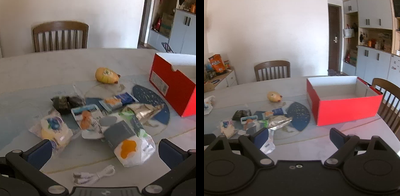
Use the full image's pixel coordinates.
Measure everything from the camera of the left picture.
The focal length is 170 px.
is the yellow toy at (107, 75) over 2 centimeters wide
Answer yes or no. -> yes
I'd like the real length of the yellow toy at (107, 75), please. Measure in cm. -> 8 centimeters
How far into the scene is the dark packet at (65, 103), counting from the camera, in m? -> 0.39 meters
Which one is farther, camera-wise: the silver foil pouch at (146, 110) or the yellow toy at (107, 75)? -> the yellow toy
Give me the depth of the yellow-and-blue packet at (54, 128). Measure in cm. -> 31 centimeters
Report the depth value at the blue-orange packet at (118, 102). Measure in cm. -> 44 centimeters
